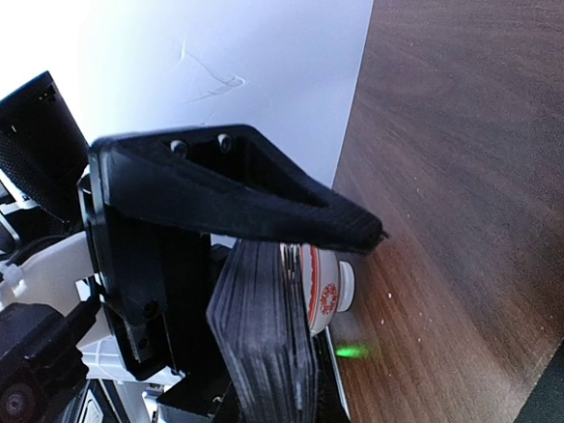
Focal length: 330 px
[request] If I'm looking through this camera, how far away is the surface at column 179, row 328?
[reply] About 0.129 m from the camera.
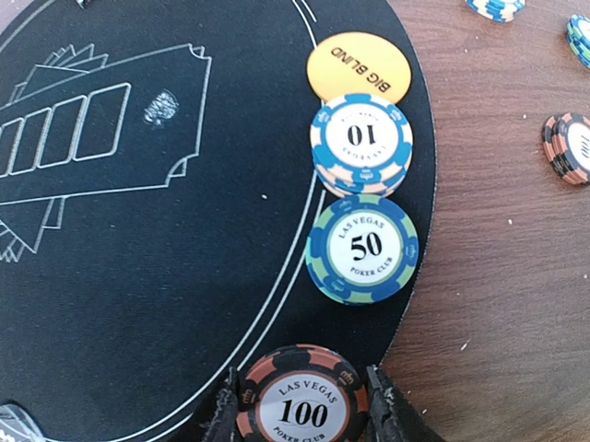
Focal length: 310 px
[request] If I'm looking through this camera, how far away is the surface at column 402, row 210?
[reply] About 0.111 m from the camera.
